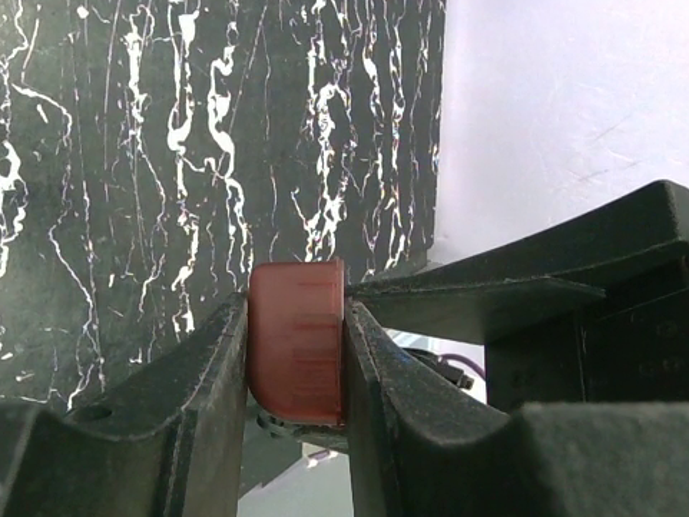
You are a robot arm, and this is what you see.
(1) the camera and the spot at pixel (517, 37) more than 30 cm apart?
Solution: yep
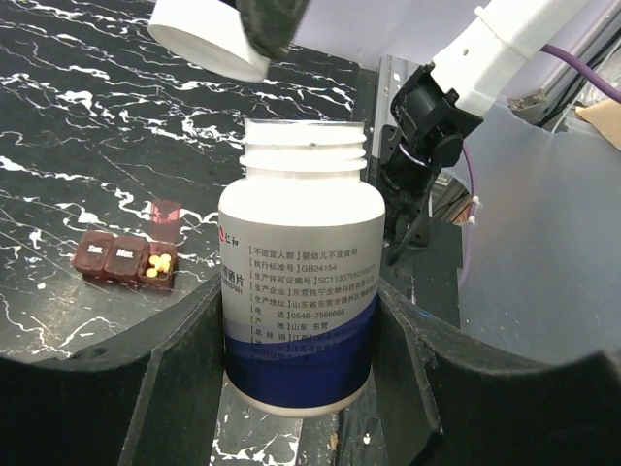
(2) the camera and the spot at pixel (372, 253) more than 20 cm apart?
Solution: nope
